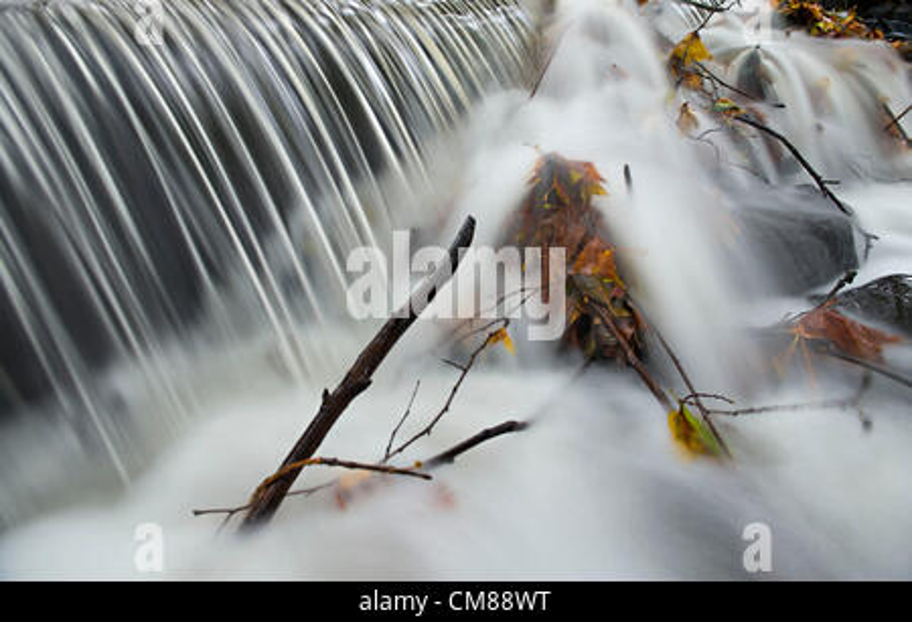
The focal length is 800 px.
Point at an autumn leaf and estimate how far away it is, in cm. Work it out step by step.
Pixel: (842, 333)
Endpoints: (797, 321), (898, 341)
Span in the image = sqrt((898 - 797)**2 + (341 - 321)**2) = 103 px
Physical span ~ 20.0 cm
Depth = focal length * physical span / span in the image = 800 * 20.0 / 103 = 155.3 cm
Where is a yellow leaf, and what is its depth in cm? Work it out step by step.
Pixel: (692, 434)
Endpoints: (671, 412), (710, 456)
Span in the image = sqrt((710 - 671)**2 + (456 - 412)**2) = 59 px
Physical span ~ 9.3 cm
Depth = focal length * physical span / span in the image = 800 * 9.3 / 59 = 126.1 cm
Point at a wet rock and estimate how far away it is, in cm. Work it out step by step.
Pixel: (797, 240)
Endpoints: (736, 215), (858, 262)
Span in the image = sqrt((858 - 736)**2 + (262 - 215)**2) = 131 px
Physical span ~ 30.1 cm
Depth = focal length * physical span / span in the image = 800 * 30.1 / 131 = 183.8 cm
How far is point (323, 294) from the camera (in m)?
1.666
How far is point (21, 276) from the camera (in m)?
1.293
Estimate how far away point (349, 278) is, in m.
1.724
